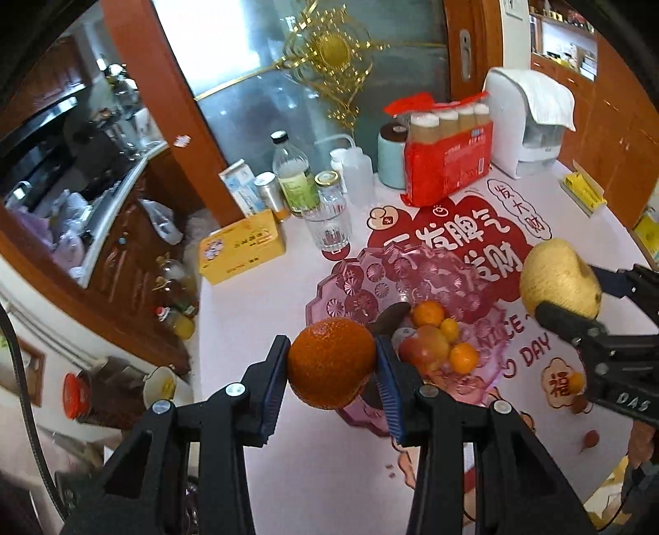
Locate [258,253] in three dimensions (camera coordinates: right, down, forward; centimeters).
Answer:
(-13.8, -5.1, 48.7)

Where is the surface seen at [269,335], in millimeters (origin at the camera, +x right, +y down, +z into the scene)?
(-99, 95, 415)

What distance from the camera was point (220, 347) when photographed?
1.378 ft

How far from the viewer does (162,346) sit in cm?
108.0

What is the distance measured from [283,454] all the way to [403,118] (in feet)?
1.859

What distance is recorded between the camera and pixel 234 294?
0.479 meters

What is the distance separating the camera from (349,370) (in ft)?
0.338

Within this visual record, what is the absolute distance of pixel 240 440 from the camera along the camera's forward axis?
63mm

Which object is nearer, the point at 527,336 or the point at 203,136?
the point at 527,336

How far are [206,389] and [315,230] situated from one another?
1.142 feet

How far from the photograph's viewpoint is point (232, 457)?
0.158 ft

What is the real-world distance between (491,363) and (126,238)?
160.5 cm

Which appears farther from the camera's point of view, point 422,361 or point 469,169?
point 469,169

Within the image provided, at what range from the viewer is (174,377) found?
41.33 inches

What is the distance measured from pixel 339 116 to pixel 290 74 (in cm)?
15.5

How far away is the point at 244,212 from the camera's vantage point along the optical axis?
0.552m

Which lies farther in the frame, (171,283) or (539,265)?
(171,283)

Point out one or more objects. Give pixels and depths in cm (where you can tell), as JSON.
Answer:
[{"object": "round orange fruit", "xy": [332, 362], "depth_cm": 10.3}, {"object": "pink glass bowl", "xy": [354, 288]}]
